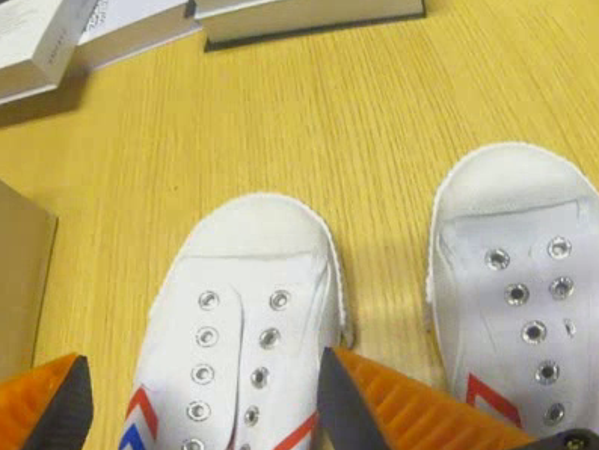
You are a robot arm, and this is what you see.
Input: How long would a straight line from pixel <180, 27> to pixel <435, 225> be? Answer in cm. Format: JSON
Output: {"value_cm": 28.8}
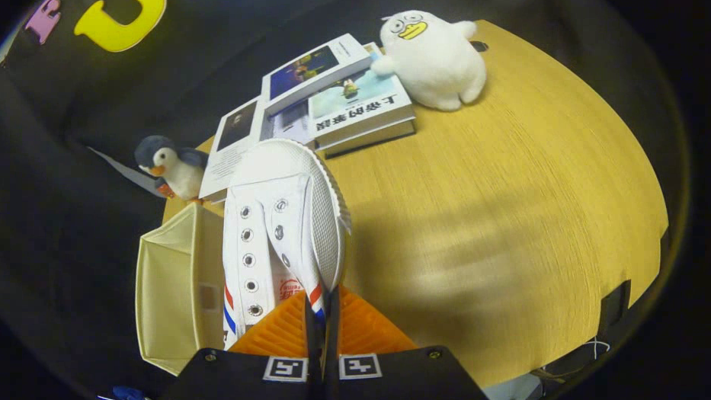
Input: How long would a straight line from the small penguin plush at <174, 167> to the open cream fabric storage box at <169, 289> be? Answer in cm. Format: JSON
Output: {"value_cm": 32.1}
